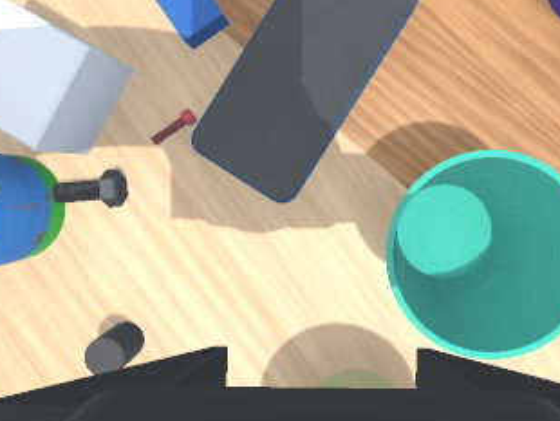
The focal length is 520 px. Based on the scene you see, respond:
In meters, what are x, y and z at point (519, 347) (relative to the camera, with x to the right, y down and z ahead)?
(0.098, 0.056, 0.206)

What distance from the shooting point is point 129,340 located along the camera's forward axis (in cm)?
29.9

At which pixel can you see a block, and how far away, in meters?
(192, 11), 0.281 meters

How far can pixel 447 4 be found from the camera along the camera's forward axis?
286mm

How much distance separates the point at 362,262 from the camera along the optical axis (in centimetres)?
30.2

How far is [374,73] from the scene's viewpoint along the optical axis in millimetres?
293

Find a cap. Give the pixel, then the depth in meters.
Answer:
(114, 347), 0.289 meters

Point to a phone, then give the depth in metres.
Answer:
(304, 69), 0.289 metres

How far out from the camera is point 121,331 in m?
0.302

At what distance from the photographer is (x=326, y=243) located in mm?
303

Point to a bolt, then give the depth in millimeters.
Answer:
[174,127], 301 millimeters

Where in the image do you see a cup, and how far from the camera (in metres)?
[492, 253], 0.283 metres

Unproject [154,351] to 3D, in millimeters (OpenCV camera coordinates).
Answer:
(-74, 84, 319)

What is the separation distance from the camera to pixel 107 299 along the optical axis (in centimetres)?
31.9

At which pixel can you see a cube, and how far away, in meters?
(31,78), 0.255 meters

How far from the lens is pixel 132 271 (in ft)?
1.038
